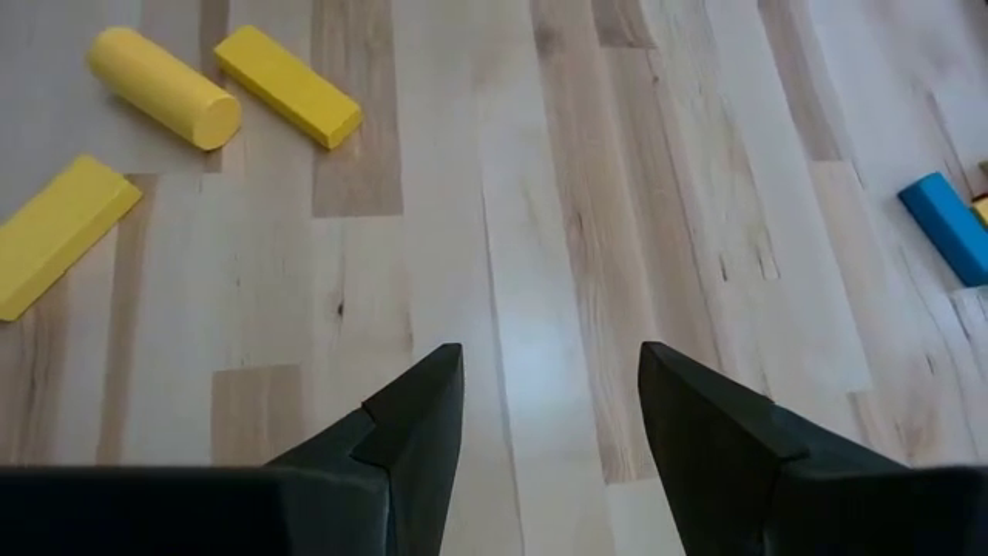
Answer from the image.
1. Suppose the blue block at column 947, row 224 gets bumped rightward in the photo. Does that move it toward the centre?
no
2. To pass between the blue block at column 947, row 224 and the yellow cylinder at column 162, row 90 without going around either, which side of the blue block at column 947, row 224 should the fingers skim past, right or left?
left
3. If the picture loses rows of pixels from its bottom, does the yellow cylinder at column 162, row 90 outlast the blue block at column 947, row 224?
yes
